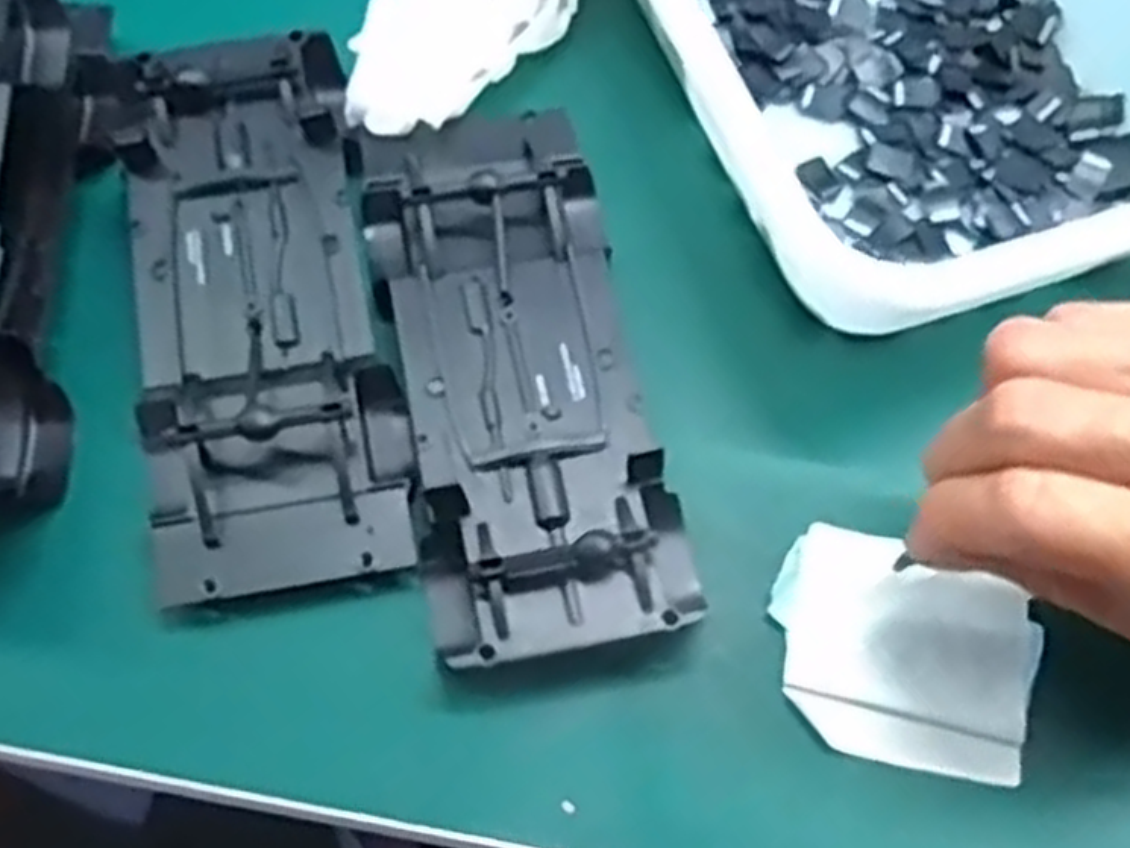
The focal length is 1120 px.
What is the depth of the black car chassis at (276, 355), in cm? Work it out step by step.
Endpoints: (219, 42), (295, 589)
Real span ≈ 17.3 cm
Span in the image = √((295 − 219)² + (589 − 42)²) = 552 px
Distance from the camera = focal length × real span ÷ span in the image = 1120 × 17.3 ÷ 552 = 35.1 cm
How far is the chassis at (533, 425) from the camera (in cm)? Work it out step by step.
Endpoints: (480, 117), (579, 652)
Real span ≈ 16.7 cm
Span in the image = √((579 − 480)² + (652 − 117)²) = 544 px
Distance from the camera = focal length × real span ÷ span in the image = 1120 × 16.7 ÷ 544 = 34.4 cm
